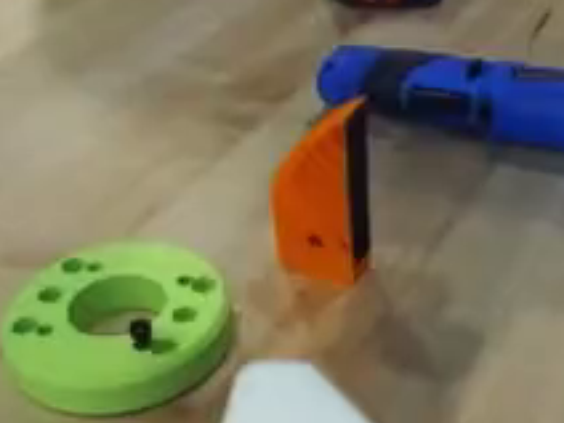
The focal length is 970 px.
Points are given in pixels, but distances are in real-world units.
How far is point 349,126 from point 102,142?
0.198m

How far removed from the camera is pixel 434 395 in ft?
1.255

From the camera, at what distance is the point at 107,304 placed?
1.423 ft

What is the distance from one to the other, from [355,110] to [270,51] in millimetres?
246

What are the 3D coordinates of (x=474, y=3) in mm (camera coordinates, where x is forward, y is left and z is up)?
(695, -139, 150)

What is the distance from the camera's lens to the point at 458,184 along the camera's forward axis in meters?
0.506

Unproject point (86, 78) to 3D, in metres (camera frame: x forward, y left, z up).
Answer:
(0.625, 0.113, 0.079)

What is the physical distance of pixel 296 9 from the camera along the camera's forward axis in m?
0.696

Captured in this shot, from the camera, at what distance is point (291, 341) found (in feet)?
1.368

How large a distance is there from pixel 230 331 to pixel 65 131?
205 millimetres

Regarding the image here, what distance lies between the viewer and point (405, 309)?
16.80 inches

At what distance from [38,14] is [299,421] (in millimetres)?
606

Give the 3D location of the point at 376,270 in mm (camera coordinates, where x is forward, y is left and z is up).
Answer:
(452, -44, -27)

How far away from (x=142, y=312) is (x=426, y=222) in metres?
0.142

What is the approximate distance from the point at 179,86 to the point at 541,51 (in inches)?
9.10

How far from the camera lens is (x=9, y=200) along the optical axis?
520 millimetres

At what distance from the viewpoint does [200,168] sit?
53.3cm

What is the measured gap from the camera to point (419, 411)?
0.376 meters
